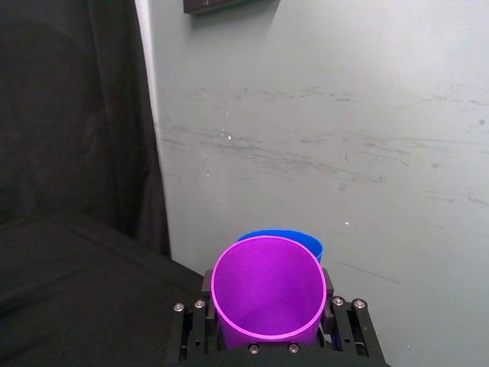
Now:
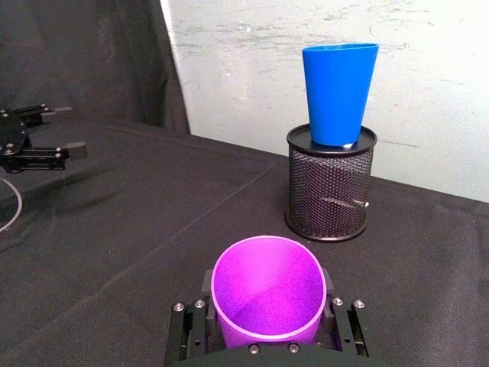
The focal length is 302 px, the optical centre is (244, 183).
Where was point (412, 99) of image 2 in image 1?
[391, 233]
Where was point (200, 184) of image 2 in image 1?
[137, 341]
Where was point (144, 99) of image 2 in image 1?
[120, 191]
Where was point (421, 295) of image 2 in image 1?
out of view
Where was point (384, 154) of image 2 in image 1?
[363, 283]
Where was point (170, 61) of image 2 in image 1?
[153, 154]
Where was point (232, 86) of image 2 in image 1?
[211, 187]
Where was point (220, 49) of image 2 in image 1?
[202, 150]
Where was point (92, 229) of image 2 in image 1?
out of view
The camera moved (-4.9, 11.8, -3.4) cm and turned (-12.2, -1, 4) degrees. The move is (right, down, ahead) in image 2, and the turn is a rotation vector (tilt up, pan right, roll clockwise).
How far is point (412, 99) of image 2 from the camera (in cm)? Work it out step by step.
In image 1: (391, 233)
Lens distortion: small
Corrected for the turn = (391, 233) rotated by (12.2, 1, -4) degrees = (397, 158)
Parallax in y = 158 - 99 = 59 px
Pixels from centre = 158 - 183 = -25 px
Depth = (focal length * move down - pixels from centre * move ahead) / parallax = (302 * 11.8 - (-25) * (-3.4)) / 59 = (3563.6 - 85) / 59 = 3478.6 / 59 = 59.0 cm
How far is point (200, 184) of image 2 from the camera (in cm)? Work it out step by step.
In image 1: (137, 341)
Lens distortion: small
Corrected for the turn = (137, 341) rotated by (12.2, 1, -4) degrees = (160, 272)
Parallax in y = 272 - 184 = 88 px
Pixels from centre = 272 - 183 = 89 px
Depth = (focal length * move down - pixels from centre * move ahead) / parallax = (302 * 11.8 - 89 * (-3.4)) / 88 = (3563.6 - (-302.6)) / 88 = 3866.2 / 88 = 43.9 cm
